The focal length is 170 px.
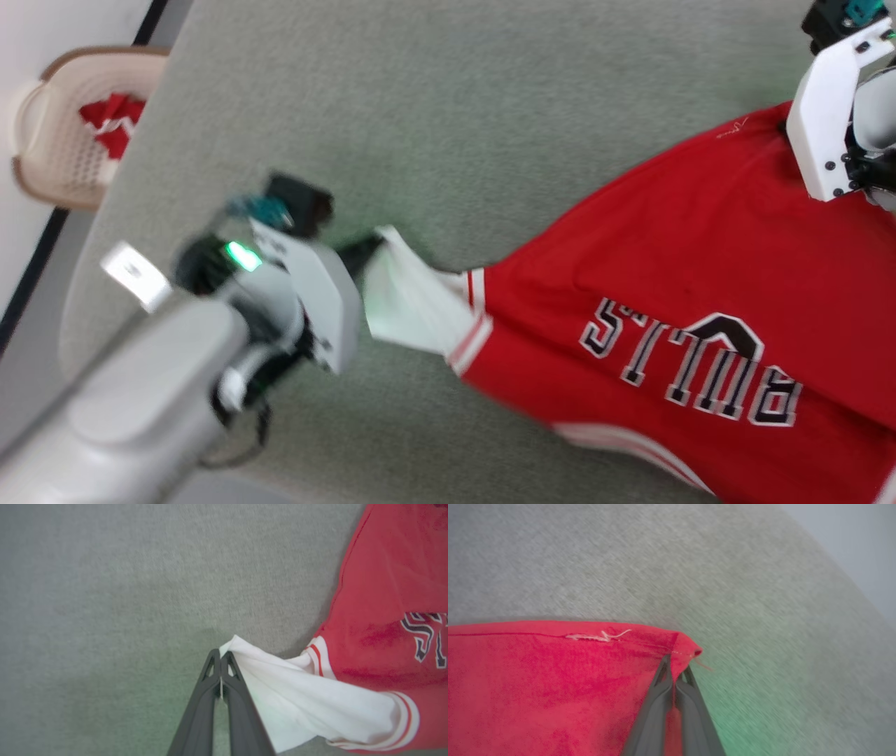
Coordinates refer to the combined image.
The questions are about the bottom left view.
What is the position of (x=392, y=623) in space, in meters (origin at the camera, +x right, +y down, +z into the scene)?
(0.149, -0.002, 0.144)

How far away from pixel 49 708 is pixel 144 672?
83mm

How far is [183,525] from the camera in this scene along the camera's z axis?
0.542 feet

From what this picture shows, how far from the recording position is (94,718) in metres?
0.127

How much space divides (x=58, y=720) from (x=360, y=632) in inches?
10.11

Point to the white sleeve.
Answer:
(298, 704)

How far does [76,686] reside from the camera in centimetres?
13.2

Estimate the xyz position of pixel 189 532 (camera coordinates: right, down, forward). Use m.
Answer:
(-0.032, -0.090, 0.163)

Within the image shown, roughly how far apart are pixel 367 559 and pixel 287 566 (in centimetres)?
8.1

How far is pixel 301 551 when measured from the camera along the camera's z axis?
161mm

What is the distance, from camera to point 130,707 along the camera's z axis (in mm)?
130

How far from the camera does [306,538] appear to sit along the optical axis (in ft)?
0.538

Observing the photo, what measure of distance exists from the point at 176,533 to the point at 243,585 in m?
0.083

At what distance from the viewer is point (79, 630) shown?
0.462 ft

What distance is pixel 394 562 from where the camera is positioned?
158mm
